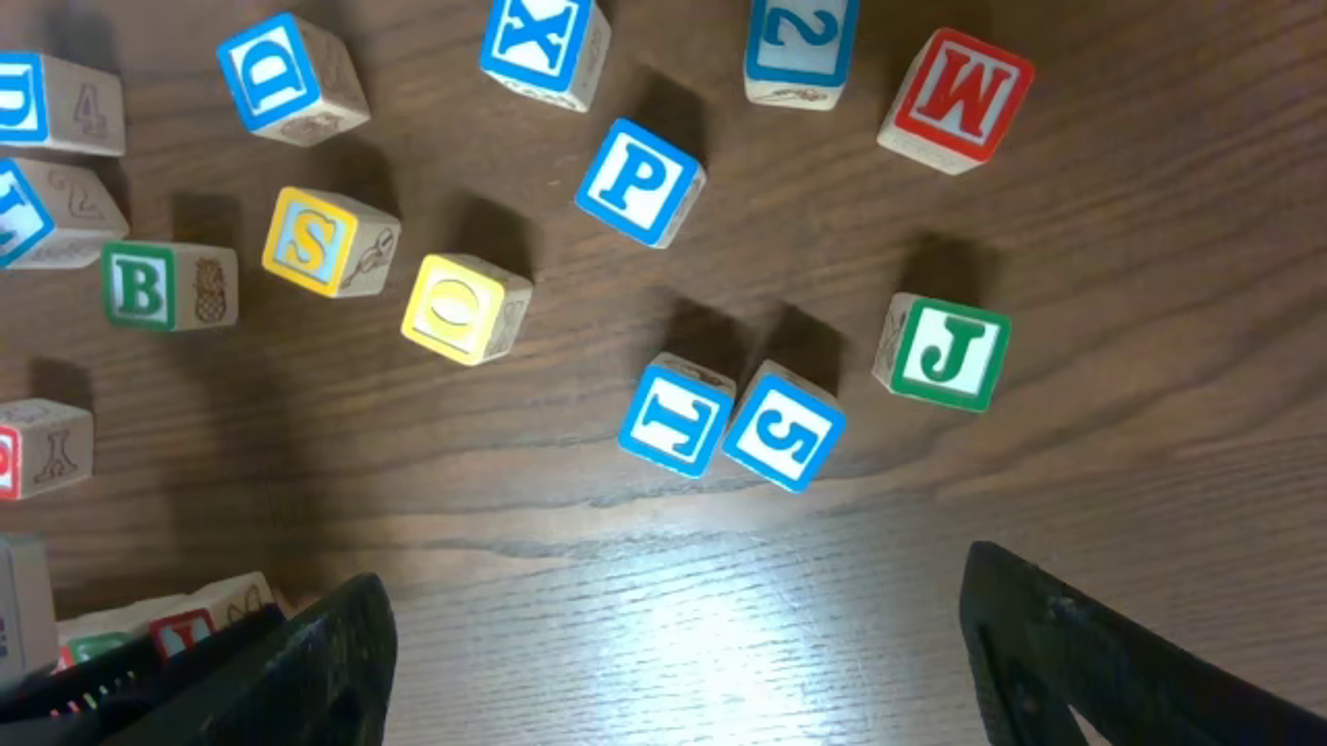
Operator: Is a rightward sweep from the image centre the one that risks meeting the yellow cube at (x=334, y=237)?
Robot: No
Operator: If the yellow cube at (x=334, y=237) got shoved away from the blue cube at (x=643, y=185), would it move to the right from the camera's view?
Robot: No
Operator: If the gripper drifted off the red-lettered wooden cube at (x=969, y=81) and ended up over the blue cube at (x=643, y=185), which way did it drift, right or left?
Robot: Left
